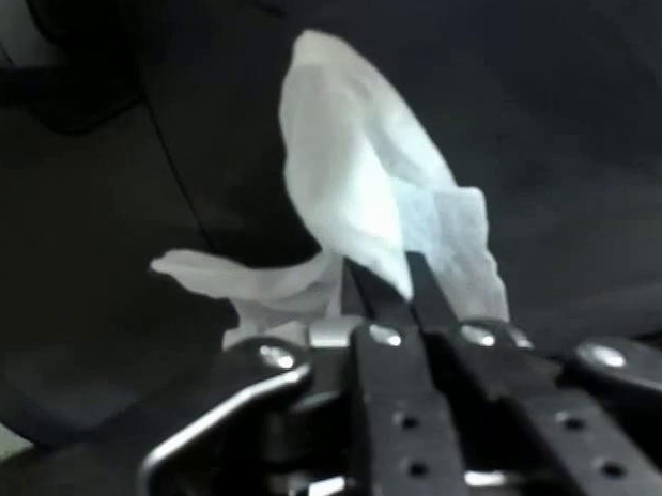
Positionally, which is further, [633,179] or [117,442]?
[633,179]

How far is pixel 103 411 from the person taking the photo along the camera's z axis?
0.253 metres

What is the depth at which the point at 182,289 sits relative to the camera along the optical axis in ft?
0.689

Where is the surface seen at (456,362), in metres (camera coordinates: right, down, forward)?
(0.019, 0.018, 0.126)

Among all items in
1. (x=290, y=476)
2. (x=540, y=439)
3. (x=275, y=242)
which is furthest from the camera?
(x=275, y=242)

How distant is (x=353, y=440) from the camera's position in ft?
0.326

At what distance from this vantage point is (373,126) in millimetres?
161

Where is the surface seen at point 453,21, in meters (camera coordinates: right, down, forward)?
(0.024, -0.045, 0.159)

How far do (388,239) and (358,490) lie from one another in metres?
0.071

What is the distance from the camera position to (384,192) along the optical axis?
0.156 m

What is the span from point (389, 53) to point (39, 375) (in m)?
0.160

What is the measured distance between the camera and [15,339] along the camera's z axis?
0.247 metres

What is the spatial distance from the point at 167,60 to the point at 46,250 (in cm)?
7.4

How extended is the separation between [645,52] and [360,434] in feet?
0.305

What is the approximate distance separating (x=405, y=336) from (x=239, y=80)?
8.2cm

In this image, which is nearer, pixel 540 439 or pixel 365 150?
pixel 540 439

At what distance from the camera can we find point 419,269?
159 mm

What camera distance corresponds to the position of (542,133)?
0.160 m

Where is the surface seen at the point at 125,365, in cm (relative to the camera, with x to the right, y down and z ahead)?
(-6.3, 3.6, 23.5)

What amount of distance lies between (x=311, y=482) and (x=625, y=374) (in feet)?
0.164

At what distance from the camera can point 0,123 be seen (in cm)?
21.9

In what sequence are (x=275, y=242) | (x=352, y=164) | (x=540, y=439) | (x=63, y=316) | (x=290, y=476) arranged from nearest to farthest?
(x=540, y=439) < (x=290, y=476) < (x=352, y=164) < (x=275, y=242) < (x=63, y=316)
